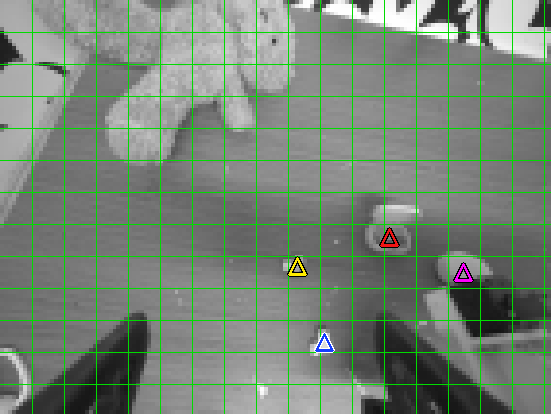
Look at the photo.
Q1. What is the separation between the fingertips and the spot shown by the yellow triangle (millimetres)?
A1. 199

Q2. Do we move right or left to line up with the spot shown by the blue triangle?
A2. right

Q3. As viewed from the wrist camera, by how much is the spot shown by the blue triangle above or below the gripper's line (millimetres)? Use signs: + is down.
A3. 165

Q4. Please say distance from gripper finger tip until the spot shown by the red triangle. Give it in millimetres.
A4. 274

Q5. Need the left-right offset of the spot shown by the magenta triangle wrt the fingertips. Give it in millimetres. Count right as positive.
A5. 257

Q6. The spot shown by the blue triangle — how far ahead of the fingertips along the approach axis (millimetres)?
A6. 101

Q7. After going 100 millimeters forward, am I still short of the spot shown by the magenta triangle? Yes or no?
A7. yes

